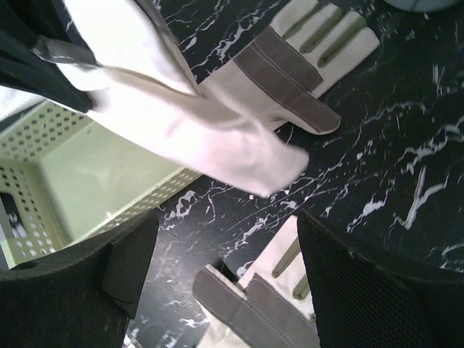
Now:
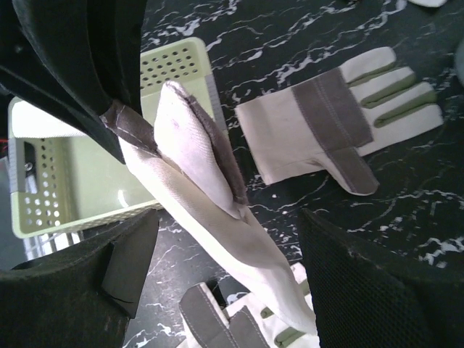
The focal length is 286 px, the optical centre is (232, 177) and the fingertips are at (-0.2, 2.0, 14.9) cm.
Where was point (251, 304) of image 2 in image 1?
[261, 269]
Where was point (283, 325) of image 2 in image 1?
[297, 276]
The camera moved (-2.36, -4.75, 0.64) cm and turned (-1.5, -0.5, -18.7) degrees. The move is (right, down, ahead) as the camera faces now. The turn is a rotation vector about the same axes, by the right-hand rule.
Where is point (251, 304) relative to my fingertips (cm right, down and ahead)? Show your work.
Same point in image 1: (261, 269)
Lens distortion: small
Without the rotation = (261, 269) rotated by (1.5, 0.5, 18.7) degrees = (234, 266)
Disparity in y = 266 − 304 = -38 px
Pixels from centre = 266 − 177 = 89 px
Depth = (focal length × move down − pixels from centre × move ahead) / disparity = (286 × (-4.75) − 89 × 0.64) / (-38) = (-1358.5 − 56.96) / (-38) = -1415.46 / (-38) = 37.2 cm
Right of the camera ≈ 2.6 cm
Down from the camera ≈ 16.7 cm
Offset = (right, down, depth) − fingertips = (2.6, 16.7, 37.2) − (-0.2, 2.0, 14.9) = (2.8, 14.7, 22.3) cm
Would the fingertips close on that exact spot? no
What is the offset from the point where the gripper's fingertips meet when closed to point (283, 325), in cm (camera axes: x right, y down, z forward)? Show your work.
Same point in image 1: (297, 276)
Lens distortion: small
Without the rotation = (297, 276) rotated by (1.5, 0.5, 18.7) degrees = (265, 284)
Disparity in y = 284 − 325 = -41 px
Pixels from centre = 284 − 177 = 107 px
Depth = (focal length × move down − pixels from centre × move ahead) / disparity = (286 × (-4.75) − 107 × 0.64) / (-41) = (-1358.5 − 68.48) / (-41) = -1426.98 / (-41) = 34.8 cm
Right of the camera ≈ 6.3 cm
Down from the camera ≈ 18.2 cm
Offset = (right, down, depth) − fingertips = (6.3, 18.2, 34.8) − (-0.2, 2.0, 14.9) = (6.5, 16.2, 19.9) cm
Would the fingertips close on that exact spot? no
